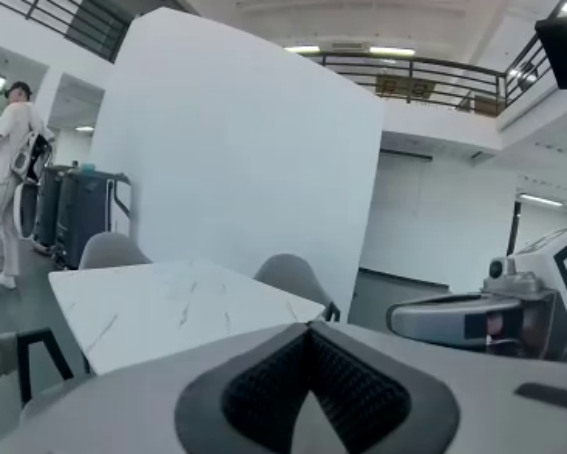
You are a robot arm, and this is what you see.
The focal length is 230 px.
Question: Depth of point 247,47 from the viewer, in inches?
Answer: around 74.9 inches

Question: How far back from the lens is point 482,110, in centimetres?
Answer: around 243.5 centimetres

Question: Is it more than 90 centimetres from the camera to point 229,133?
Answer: yes

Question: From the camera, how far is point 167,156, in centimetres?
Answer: around 228.9 centimetres

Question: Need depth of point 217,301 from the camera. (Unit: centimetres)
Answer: around 75.3 centimetres

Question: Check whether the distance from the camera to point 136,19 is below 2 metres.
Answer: no

